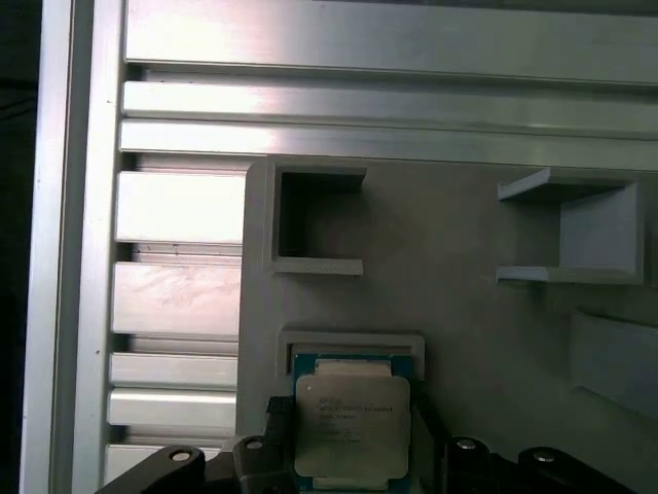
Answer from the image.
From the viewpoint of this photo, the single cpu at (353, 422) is 14.7cm away.
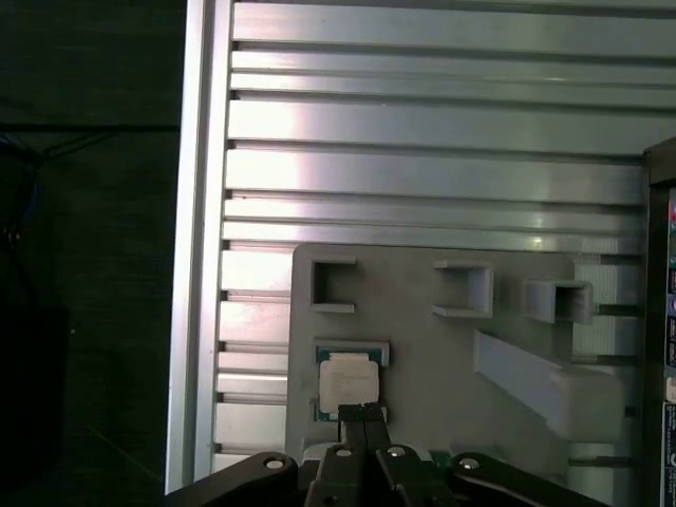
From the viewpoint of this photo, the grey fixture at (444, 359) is 32.1cm away.
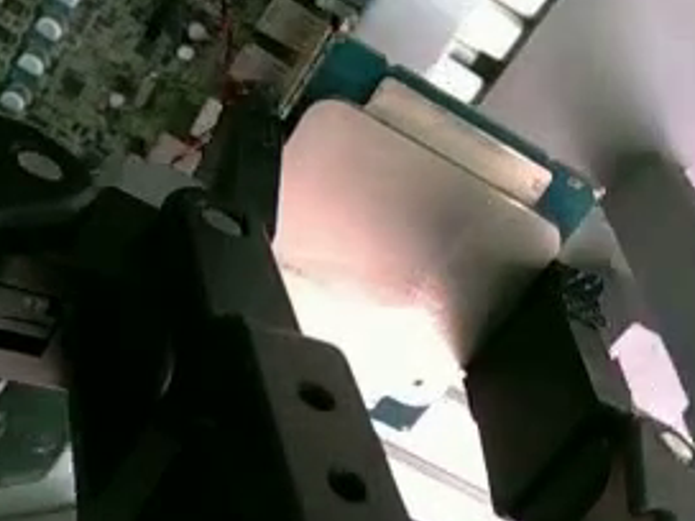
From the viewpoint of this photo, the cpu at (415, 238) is 14.6cm away.
